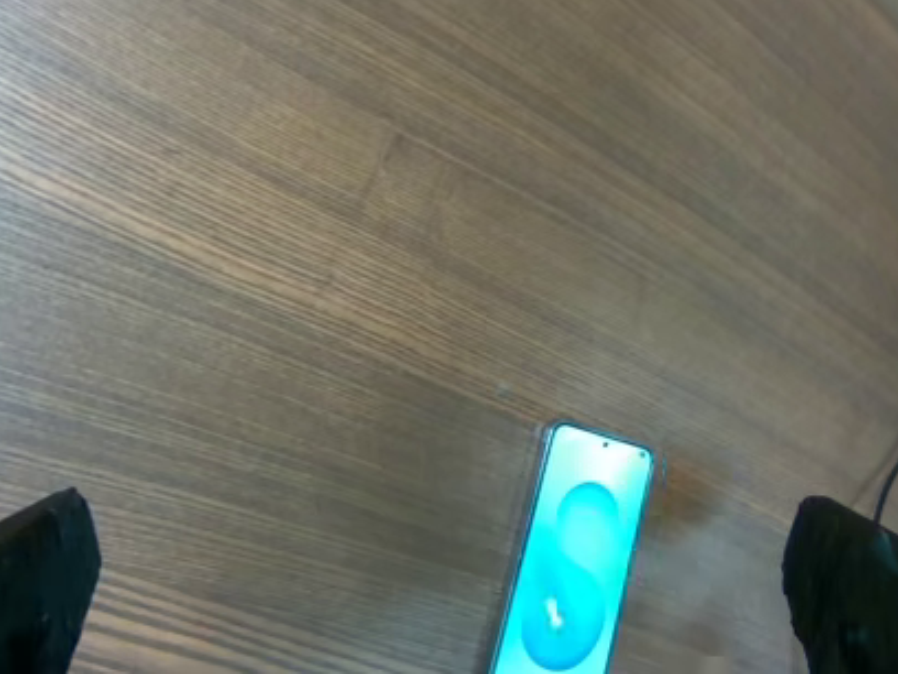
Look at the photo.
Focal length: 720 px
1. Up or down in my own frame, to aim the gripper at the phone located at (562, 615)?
down
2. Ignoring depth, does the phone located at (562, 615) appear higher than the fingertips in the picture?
no
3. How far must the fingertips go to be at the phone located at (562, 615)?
11.9 inches
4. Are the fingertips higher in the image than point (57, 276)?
no
